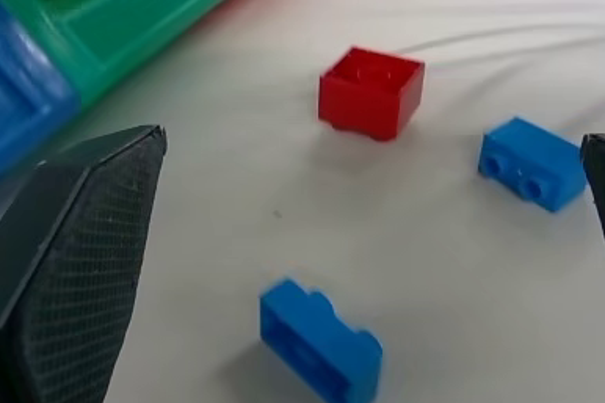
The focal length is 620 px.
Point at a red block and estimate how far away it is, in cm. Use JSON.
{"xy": [372, 90], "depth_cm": 22.8}
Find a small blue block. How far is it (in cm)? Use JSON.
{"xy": [532, 160], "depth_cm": 20.4}
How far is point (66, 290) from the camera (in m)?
0.065
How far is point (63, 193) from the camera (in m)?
0.071
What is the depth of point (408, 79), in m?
0.246
